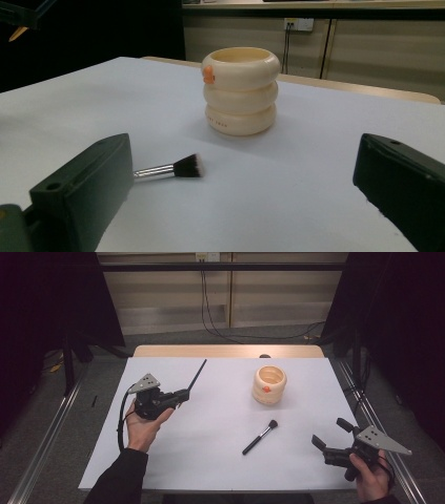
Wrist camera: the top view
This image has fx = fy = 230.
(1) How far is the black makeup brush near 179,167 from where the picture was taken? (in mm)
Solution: 241 mm
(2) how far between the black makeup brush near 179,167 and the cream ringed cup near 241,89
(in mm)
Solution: 113 mm
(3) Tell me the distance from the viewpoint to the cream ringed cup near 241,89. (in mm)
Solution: 267 mm
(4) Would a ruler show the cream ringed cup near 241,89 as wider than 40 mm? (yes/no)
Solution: yes
